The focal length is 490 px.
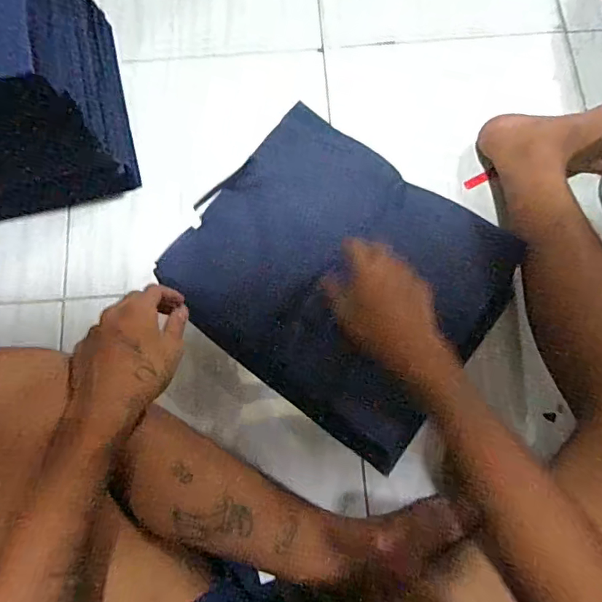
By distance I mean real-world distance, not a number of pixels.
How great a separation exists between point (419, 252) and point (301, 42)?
407mm

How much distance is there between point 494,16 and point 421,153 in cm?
28.6

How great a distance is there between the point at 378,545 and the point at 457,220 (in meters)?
0.397

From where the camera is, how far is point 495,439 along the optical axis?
52.9 cm

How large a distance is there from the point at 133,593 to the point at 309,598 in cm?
18.0

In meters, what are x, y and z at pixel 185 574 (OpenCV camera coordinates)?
(-0.108, 0.256, 0.457)

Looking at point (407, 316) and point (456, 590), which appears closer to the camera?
point (456, 590)

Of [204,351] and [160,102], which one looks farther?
[160,102]

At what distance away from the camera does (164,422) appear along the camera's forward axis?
443 mm

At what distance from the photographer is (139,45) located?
77.5 cm

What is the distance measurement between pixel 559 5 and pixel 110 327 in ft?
2.779

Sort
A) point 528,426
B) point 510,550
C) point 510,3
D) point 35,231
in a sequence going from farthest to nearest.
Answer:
point 510,3, point 35,231, point 528,426, point 510,550

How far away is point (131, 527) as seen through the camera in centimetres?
43.0

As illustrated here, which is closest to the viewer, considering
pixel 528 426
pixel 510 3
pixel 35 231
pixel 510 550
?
pixel 510 550

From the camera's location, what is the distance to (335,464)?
2.072 ft

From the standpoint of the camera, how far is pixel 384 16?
0.808 meters

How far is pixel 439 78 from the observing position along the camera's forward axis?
2.501 feet

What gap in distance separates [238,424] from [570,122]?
22.85 inches

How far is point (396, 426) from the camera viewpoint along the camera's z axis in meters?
0.617

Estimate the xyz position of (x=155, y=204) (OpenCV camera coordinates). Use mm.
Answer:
(-213, -141, 718)

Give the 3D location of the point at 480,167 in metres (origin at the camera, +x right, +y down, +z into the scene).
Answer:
(0.261, -0.195, 0.712)

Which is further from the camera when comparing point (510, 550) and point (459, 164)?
point (459, 164)

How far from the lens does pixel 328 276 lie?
66.9 centimetres
